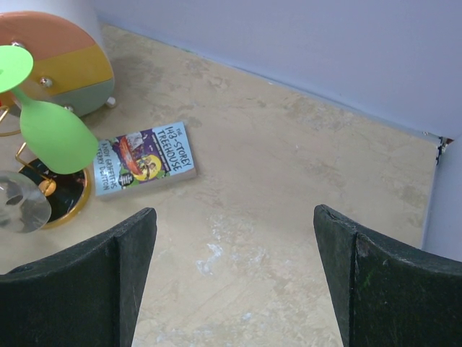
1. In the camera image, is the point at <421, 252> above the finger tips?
No.
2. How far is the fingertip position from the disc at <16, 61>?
Estimated at 0.325 metres.
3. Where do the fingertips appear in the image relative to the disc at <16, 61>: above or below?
In the image, the fingertips are below the disc at <16, 61>.
